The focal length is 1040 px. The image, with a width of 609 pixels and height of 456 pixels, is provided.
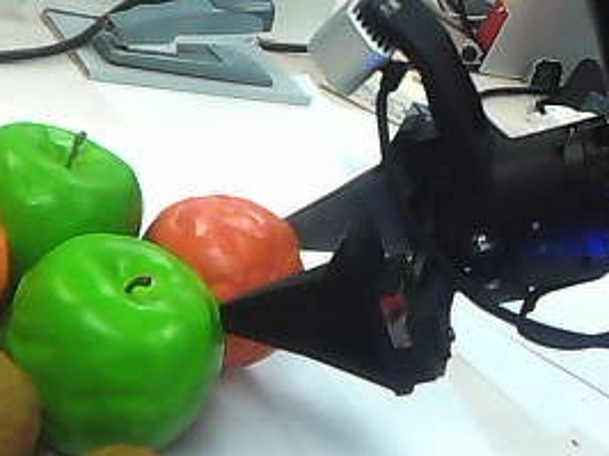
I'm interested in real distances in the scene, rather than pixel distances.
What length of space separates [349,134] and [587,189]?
389mm

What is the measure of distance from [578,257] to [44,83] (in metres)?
0.365

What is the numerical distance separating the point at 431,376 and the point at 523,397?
0.660 feet

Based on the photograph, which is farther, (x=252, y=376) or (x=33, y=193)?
(x=252, y=376)

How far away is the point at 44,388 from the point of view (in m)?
0.343

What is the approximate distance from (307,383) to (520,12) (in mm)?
633

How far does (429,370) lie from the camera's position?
35.0 centimetres

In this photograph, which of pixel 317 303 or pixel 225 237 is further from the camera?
pixel 225 237

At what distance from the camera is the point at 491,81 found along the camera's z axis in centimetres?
101.0

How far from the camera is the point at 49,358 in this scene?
339 mm

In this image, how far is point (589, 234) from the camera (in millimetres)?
368

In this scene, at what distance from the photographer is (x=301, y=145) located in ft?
2.275

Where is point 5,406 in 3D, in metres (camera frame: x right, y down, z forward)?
(-0.093, 0.055, 0.316)

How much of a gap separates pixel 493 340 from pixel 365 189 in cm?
17.0

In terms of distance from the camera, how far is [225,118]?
685 millimetres

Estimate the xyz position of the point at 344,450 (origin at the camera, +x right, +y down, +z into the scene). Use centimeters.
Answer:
(1.7, 9.5, 44.2)

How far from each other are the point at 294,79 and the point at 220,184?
0.706 ft

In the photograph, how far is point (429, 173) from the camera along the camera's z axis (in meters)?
0.392

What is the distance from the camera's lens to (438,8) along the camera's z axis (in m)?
1.132

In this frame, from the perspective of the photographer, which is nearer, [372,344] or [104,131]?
[372,344]

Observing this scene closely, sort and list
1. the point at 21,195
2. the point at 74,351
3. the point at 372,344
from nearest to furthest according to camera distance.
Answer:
the point at 74,351
the point at 372,344
the point at 21,195

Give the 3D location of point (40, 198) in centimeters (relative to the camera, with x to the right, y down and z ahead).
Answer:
(-10.2, -1.2, 39.6)

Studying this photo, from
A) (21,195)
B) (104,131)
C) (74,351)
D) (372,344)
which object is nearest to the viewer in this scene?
(74,351)
